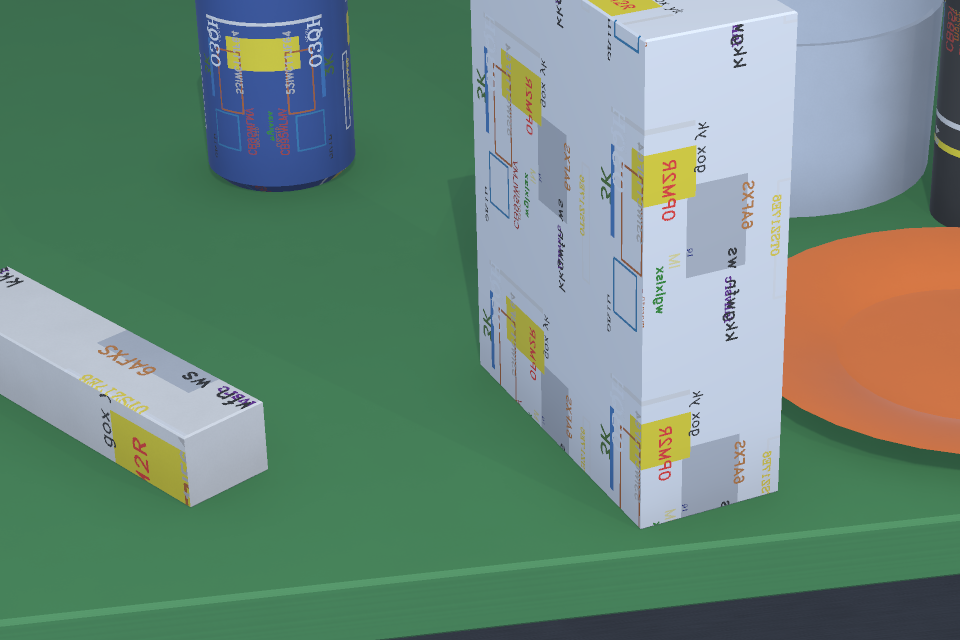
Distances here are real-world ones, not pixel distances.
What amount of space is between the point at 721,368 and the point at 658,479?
52 mm

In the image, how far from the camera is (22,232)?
47.85 inches

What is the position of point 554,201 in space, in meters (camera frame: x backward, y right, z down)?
(-0.959, 0.030, -0.049)

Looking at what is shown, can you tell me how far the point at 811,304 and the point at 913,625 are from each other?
1.404m

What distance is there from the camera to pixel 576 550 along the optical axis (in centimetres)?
94.0

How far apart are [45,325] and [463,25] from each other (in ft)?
1.620

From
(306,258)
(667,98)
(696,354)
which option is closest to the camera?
(667,98)

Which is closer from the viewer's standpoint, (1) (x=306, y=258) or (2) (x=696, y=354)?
(2) (x=696, y=354)

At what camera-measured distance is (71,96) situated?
4.523ft

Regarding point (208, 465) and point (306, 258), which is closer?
point (208, 465)

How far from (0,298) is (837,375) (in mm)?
382

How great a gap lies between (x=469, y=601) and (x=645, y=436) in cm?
9.6

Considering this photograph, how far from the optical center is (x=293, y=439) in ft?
3.355

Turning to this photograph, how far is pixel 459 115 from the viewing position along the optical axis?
1.339 m

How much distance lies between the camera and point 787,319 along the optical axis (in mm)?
1086

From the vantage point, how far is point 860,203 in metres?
1.215

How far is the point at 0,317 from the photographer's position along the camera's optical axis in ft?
3.467

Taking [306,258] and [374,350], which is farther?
[306,258]

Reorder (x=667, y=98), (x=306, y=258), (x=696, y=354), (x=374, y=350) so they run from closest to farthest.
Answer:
1. (x=667, y=98)
2. (x=696, y=354)
3. (x=374, y=350)
4. (x=306, y=258)

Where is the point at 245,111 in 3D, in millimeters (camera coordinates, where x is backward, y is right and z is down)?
(-1227, -123, -109)

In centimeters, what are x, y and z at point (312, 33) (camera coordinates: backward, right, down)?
(-121.2, -8.7, -14.8)

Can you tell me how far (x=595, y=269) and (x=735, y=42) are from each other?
117 millimetres

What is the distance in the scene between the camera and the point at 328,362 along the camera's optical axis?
1.084 metres
